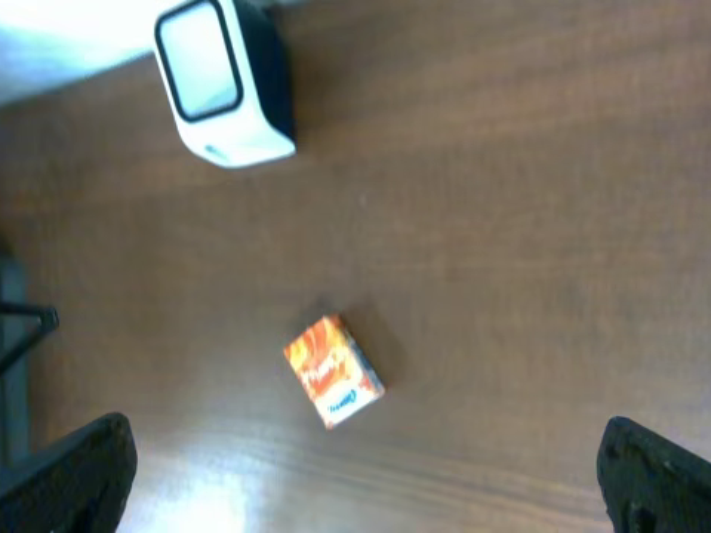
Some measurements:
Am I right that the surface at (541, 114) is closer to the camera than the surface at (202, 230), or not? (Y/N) Y
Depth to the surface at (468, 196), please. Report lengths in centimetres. 35.3
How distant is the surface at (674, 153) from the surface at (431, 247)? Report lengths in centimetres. 16.8
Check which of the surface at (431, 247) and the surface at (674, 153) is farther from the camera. surface at (431, 247)
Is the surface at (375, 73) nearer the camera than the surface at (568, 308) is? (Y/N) N
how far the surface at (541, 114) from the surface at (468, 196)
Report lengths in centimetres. 7.4
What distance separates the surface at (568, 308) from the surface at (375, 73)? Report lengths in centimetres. 23.6
